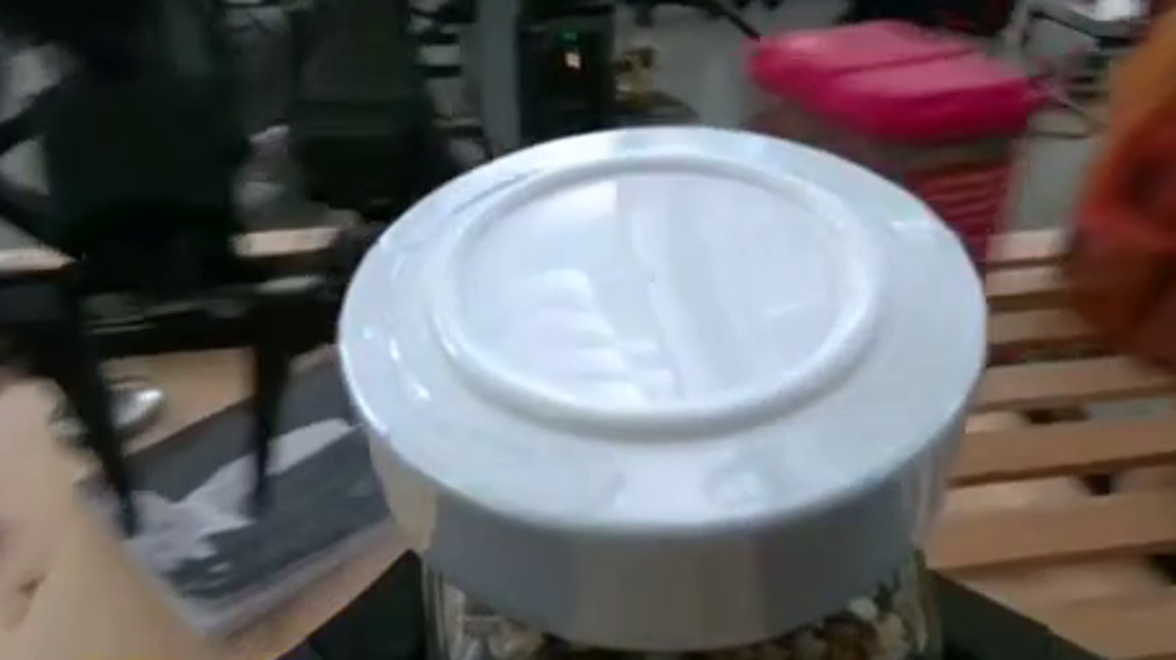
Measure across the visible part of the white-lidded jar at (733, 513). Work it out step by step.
Real size ≈ 4.0 cm
Edge pixels: (394, 513), (935, 513)
Apparent size = 935 − 394 = 541 px
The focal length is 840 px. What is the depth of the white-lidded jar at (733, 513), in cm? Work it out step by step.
Depth = focal length × real size / apparent size = 840 × 4.0 / 541 = 6.2 cm
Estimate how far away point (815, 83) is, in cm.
19.1
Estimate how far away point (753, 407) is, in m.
0.057
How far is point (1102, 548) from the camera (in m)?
0.400
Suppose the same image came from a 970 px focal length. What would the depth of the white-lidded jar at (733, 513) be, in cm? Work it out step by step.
Depth = focal length × real size / apparent size = 970 × 4.0 / 541 = 7.2 cm
